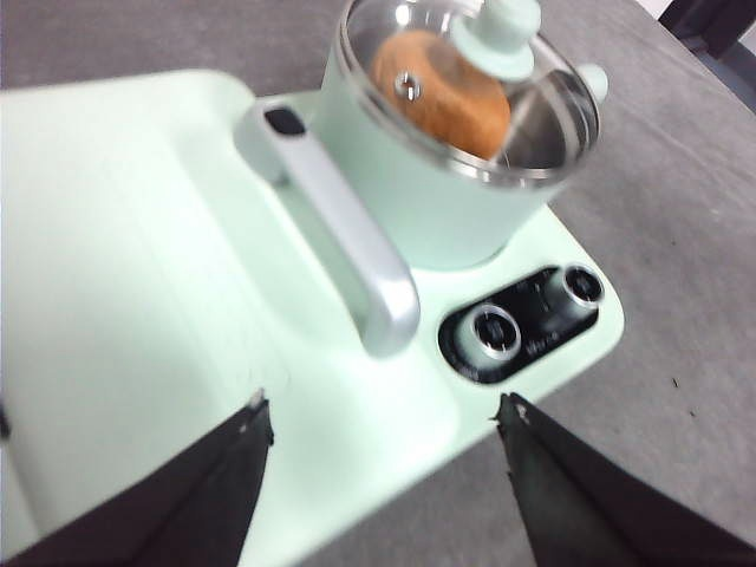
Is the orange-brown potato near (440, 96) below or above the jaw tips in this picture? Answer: above
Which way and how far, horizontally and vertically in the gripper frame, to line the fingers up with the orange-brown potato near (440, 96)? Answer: 0.028 meters to the right / 0.064 meters up
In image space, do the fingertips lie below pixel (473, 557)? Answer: no
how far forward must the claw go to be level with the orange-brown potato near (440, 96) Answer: 0.209 meters
